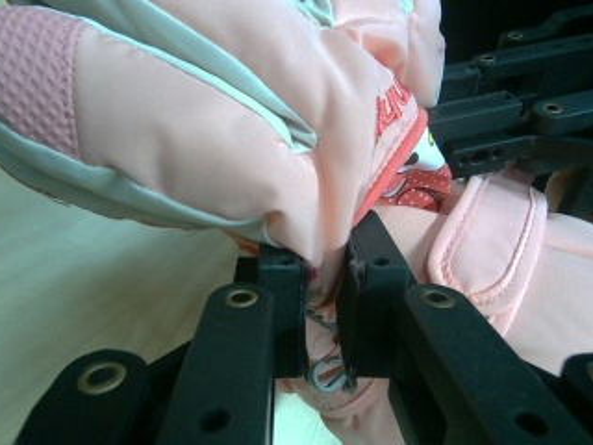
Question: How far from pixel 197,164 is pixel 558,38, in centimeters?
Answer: 15.4

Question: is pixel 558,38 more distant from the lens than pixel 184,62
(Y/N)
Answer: Y.

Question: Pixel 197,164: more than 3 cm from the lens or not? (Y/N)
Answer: Y.

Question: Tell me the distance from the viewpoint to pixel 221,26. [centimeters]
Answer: 6.9

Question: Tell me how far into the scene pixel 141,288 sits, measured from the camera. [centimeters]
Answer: 20.6

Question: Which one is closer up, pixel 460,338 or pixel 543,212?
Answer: pixel 460,338

